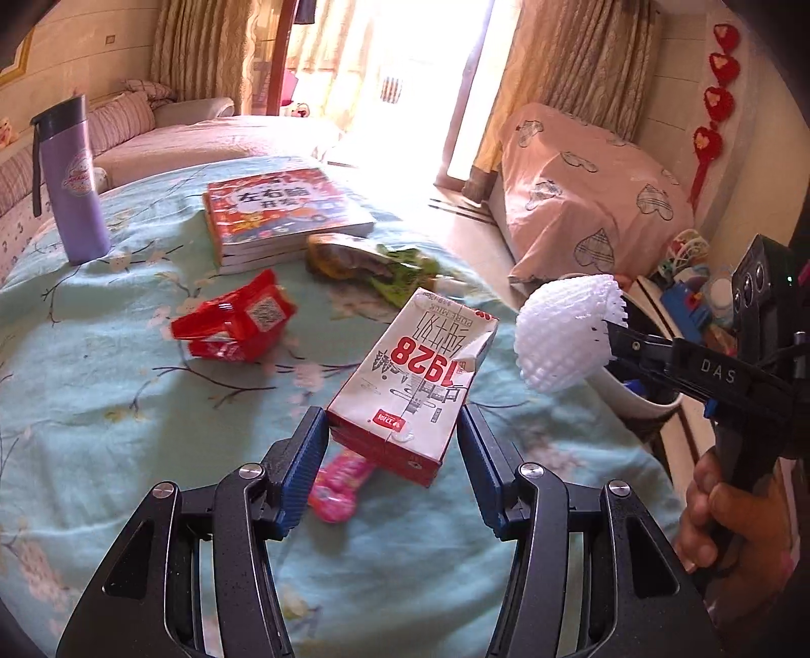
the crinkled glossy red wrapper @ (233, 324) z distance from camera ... 16 cm.
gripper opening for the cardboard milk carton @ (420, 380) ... 4 cm.
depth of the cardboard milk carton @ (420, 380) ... 13 cm.
